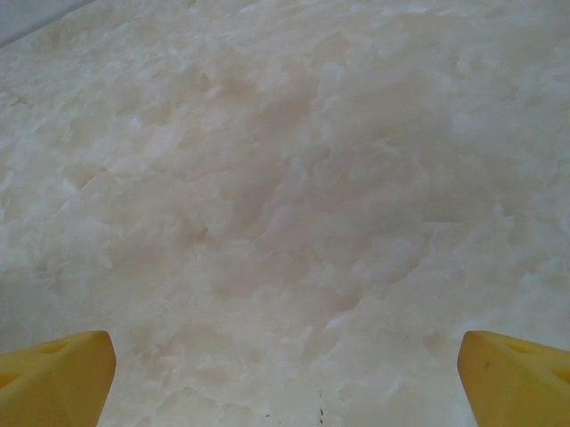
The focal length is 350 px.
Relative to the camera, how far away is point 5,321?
0.952 ft

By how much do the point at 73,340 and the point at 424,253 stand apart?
18.2cm

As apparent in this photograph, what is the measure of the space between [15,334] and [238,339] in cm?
20.0

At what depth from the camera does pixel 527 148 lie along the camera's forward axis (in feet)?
0.684

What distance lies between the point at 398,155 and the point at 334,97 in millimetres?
70

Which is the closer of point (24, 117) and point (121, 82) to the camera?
point (121, 82)

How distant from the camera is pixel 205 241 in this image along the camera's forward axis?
0.841 ft

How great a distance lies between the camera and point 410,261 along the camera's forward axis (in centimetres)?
20.8

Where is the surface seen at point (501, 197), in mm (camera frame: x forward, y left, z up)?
(204, -127, 12)

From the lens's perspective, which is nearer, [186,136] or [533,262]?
[533,262]

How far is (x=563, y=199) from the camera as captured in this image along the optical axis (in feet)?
0.634

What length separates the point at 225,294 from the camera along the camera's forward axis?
0.778 ft

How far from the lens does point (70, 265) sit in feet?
0.948

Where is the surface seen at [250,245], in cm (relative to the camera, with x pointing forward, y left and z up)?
(24.4, 2.4, -2.0)

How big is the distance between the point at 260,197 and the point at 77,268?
167mm

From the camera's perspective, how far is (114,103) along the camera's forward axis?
34.2cm

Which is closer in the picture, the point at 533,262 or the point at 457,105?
the point at 533,262

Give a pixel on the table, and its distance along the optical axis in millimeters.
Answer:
(285, 178), 253 millimeters
